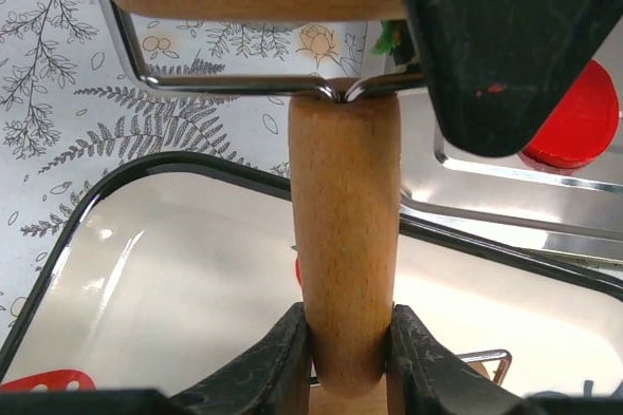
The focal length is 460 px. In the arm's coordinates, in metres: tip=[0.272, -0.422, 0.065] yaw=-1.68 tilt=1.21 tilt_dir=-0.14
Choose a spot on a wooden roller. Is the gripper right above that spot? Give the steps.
Wooden roller: pixel (342, 134)
Spot straight below the gripper: (355, 315)
Offset right in the picture ≈ -0.008 m
Offset up in the picture ≈ 0.019 m
Picture right, in the arm's axes = (cos(yaw), sin(yaw)) = (cos(-1.68), sin(-1.68)) = (-0.109, -0.994)
Picture up, in the arm's axes = (-sin(yaw), cos(yaw)) = (0.994, -0.109)
Move = offset right · picture right + offset up · picture up = -0.008 · (-0.109, -0.994) + 0.019 · (0.994, -0.109) = (0.020, 0.006) m
New position = tip + move = (0.272, -0.422) + (0.020, 0.006) = (0.292, -0.416) m
Distance to move = √(0.020² + 0.006²) = 0.021 m
Lined up (within 0.02 m)? 0.021 ≥ 0.02, so no
